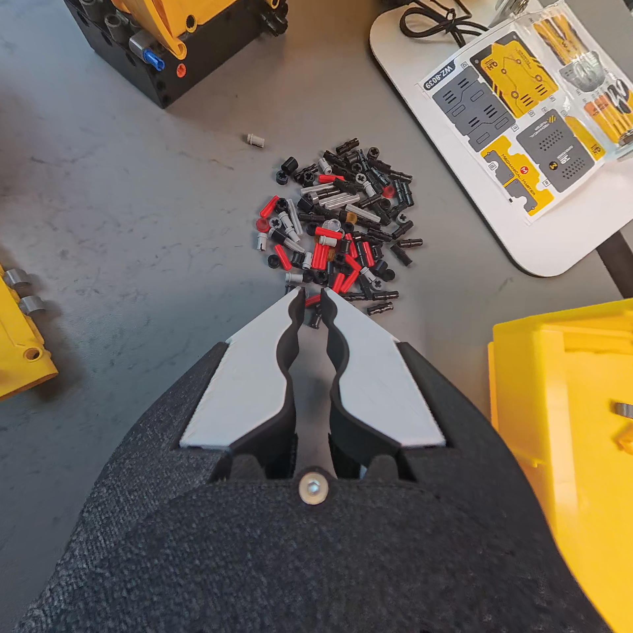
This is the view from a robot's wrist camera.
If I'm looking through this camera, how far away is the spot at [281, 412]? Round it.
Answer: approx. 7 cm
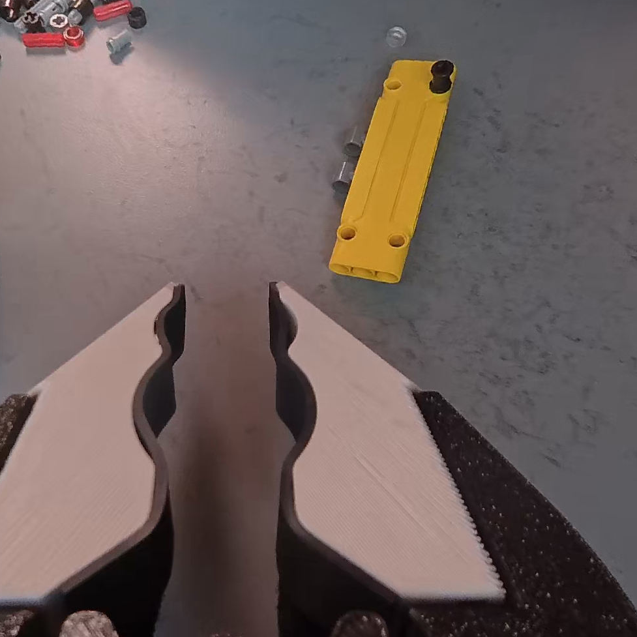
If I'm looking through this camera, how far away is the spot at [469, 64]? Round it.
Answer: approx. 23 cm
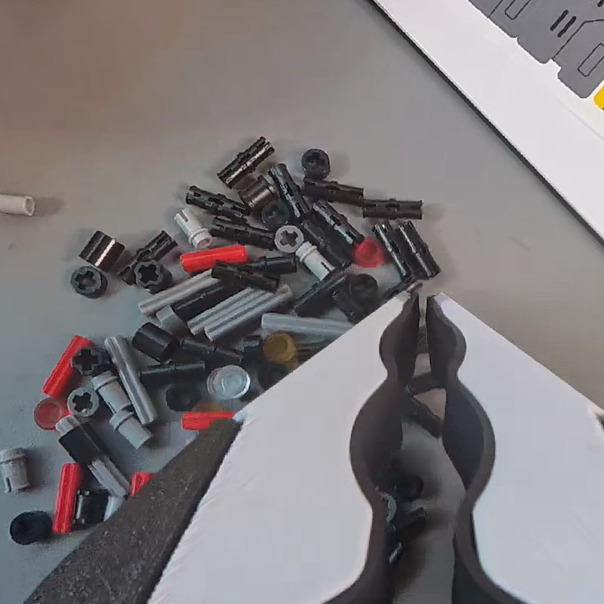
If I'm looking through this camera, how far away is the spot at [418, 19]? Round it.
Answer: approx. 18 cm
